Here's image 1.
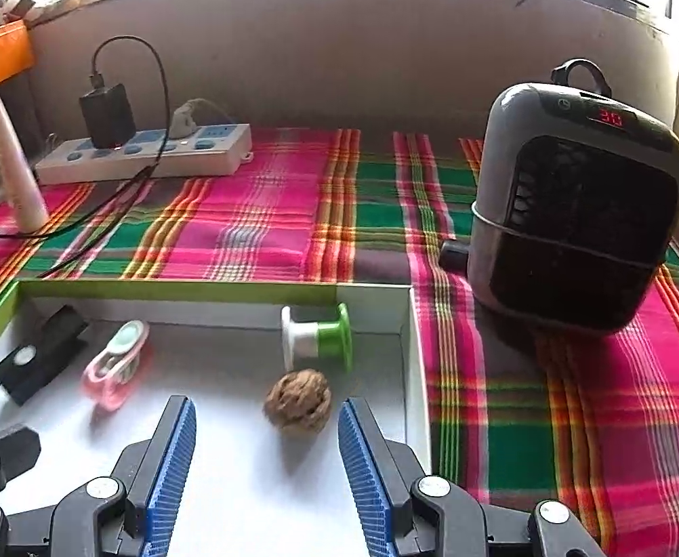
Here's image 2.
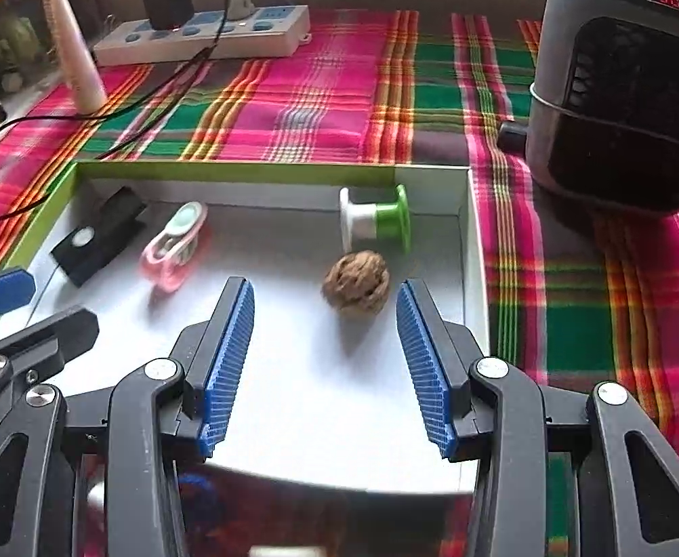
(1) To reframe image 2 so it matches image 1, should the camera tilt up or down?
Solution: up
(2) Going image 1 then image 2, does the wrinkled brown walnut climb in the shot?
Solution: yes
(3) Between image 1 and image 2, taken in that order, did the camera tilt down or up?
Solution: down
